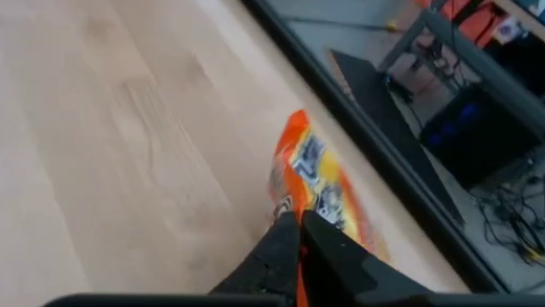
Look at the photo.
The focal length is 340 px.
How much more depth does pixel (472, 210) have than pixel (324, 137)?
1643 millimeters

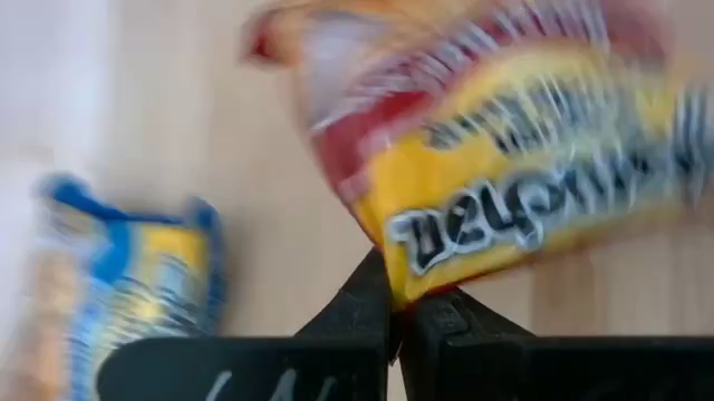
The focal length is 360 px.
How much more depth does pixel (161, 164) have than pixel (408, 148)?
104 millimeters

